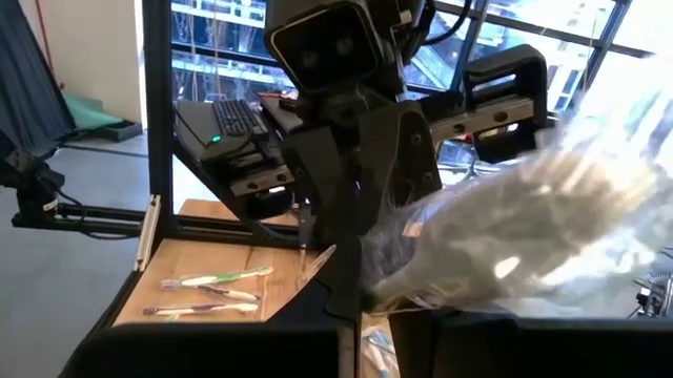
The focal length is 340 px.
Need depth of the spot at (481,120) from the camera. In cm, please. Format: JSON
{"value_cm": 16.8}

Need depth of the spot at (70,29) from the camera. In cm, please. Format: JSON
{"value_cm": 283.8}

Need depth of the spot at (338,105) from the camera. In cm, please. Format: JSON
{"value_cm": 17.6}

Need depth of the spot at (24,218) from the camera. In cm, please. Format: JSON
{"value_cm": 68.6}

Need depth of the spot at (338,81) from the camera. In cm, please. Format: JSON
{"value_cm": 17.5}

Need depth of the spot at (45,165) from the camera. In cm, please. Format: JSON
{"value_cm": 66.4}

The spot at (101,279) — depth? In cm, please. Format: JSON
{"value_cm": 164.0}

